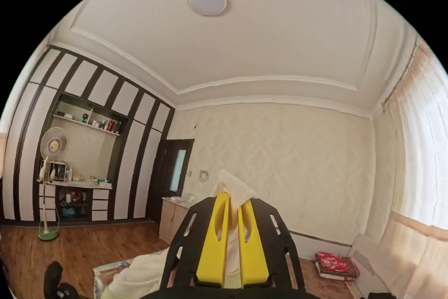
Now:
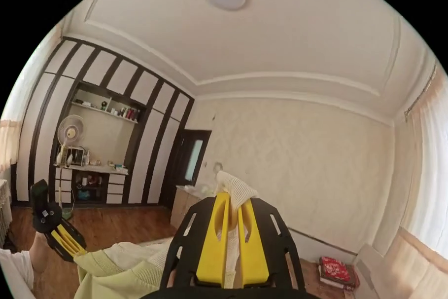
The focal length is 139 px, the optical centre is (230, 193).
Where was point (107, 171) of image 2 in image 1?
[90, 186]
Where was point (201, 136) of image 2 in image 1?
[184, 145]
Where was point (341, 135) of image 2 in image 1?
[321, 134]
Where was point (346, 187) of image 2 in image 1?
[330, 182]
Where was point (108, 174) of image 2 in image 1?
[91, 190]
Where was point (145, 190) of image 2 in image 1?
[130, 204]
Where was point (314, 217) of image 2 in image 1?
[302, 214]
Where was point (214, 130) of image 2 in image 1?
[197, 138]
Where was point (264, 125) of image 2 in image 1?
[246, 130]
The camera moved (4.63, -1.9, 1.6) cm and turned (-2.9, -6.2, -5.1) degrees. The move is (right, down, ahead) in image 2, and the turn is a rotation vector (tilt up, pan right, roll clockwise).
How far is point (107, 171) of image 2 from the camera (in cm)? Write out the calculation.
Same point in image 1: (90, 186)
Lens distortion: too large to triangulate
Depth ≈ 240.1 cm
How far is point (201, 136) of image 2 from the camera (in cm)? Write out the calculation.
Same point in image 1: (184, 145)
Lens distortion: small
Without the rotation = (184, 145) rotated by (2.9, 6.2, 5.1) degrees = (204, 135)
Disparity in x = 204 - 201 = 3 px, too small to triangulate
Depth ≈ 341.4 cm
